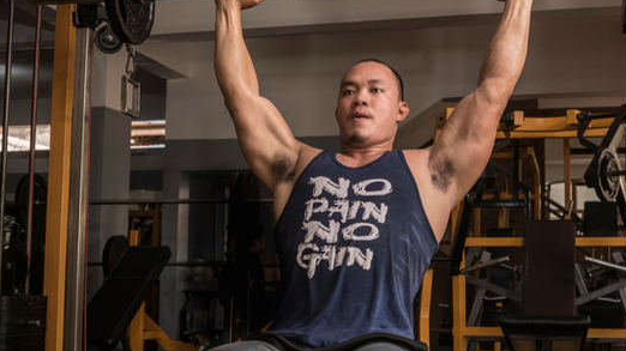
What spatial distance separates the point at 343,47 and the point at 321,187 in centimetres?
470

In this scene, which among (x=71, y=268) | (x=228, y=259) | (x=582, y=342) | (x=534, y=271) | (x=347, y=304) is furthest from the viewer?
(x=228, y=259)

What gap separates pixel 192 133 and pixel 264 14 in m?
1.93

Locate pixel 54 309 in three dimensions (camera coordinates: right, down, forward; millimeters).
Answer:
(-793, 413, 2185)

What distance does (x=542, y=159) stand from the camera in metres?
6.21

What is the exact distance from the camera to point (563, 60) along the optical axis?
5.42m

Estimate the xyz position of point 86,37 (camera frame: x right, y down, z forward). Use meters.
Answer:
(-0.72, -0.44, 2.22)

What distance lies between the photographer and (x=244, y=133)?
5.71ft

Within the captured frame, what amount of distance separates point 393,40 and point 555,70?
1.42 metres

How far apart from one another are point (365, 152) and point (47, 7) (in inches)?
142

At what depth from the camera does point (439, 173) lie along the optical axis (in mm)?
1623

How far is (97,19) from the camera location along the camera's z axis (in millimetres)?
2162

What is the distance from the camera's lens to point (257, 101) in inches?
69.0

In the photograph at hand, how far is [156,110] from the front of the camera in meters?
8.92

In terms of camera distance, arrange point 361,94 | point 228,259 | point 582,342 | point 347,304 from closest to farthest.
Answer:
point 347,304
point 361,94
point 582,342
point 228,259

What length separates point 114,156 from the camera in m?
5.88

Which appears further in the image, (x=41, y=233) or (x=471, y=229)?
(x=471, y=229)

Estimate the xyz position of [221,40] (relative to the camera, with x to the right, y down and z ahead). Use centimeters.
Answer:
(-24, -36, 180)

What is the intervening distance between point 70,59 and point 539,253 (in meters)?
2.50

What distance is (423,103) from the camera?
5.73m

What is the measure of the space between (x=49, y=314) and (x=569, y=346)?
210 cm

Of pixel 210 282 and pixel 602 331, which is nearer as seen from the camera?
pixel 602 331

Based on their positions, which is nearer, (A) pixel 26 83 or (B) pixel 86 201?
(B) pixel 86 201
